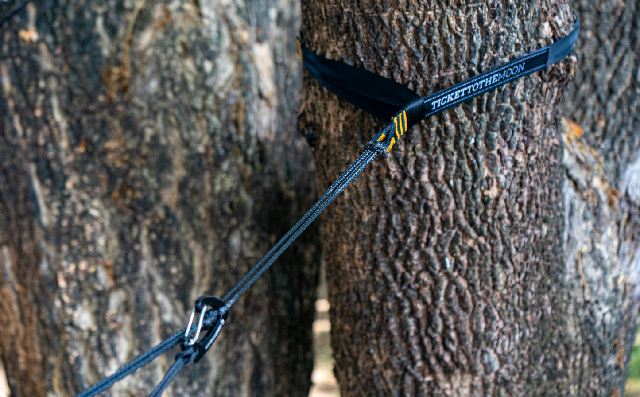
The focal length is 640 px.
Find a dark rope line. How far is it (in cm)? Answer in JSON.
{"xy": [298, 227], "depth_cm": 67.7}
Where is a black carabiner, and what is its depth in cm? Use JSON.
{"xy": [212, 329], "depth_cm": 69.1}
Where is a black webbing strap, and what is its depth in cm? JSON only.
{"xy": [437, 102], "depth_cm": 73.3}
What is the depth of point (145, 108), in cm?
97.5
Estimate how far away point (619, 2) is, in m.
0.953
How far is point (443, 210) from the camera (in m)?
0.796
